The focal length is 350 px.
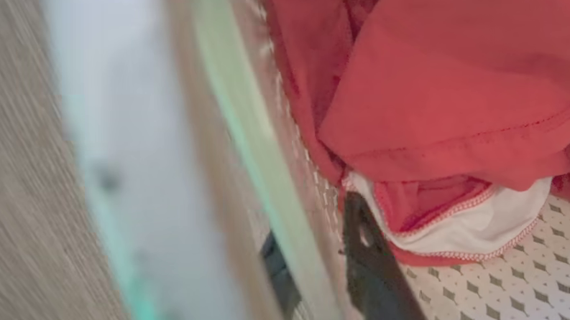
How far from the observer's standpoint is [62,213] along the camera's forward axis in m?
0.229

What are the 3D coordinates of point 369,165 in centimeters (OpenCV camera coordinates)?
(3.5, 0.2, 14.2)

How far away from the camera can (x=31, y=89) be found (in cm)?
20.7

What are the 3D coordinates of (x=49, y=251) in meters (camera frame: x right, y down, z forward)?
(-0.146, 0.057, 0.237)

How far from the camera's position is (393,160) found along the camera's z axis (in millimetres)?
139

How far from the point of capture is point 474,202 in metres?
0.149

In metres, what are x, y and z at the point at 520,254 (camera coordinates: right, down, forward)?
(0.115, 0.047, 0.157)

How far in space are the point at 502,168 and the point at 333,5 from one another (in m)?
0.096

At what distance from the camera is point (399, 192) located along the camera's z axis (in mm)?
148

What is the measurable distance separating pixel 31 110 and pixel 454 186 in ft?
0.744

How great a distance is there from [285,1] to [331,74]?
33 mm

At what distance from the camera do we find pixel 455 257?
15.9cm

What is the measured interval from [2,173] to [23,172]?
1.2 cm

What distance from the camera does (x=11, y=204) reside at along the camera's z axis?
0.745 feet

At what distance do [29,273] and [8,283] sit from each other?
1.7 centimetres

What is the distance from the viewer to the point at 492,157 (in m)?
0.128

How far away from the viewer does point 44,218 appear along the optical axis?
0.754 feet

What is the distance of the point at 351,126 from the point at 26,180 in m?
0.197
